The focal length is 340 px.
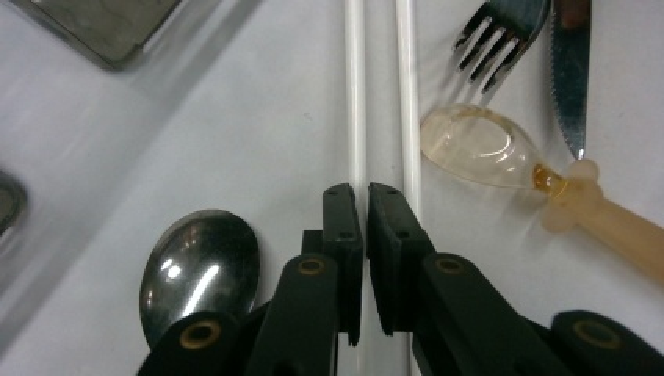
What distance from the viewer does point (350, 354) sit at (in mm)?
97

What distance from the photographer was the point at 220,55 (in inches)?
5.04

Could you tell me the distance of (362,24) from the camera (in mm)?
130

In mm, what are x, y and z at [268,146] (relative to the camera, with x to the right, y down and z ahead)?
(-23, -15, 124)

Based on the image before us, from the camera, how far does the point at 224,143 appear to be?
0.405ft

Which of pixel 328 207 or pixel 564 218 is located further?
pixel 564 218

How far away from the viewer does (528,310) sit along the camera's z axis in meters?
0.118

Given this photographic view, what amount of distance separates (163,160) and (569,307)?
0.153 metres

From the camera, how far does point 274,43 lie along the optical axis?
129 mm

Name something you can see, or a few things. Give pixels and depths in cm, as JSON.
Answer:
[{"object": "metal spoon", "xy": [199, 271], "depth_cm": 10.9}]

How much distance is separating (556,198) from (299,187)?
0.086 m

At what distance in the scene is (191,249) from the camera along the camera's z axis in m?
0.112

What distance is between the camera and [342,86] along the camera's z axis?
12.8 cm

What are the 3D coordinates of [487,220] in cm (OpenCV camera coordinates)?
(5.6, 1.1, 12.2)

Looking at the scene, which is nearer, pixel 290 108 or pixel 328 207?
pixel 328 207

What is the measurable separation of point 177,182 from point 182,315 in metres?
0.046

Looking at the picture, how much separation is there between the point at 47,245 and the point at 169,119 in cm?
6.0

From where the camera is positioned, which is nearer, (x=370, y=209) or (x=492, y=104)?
(x=370, y=209)
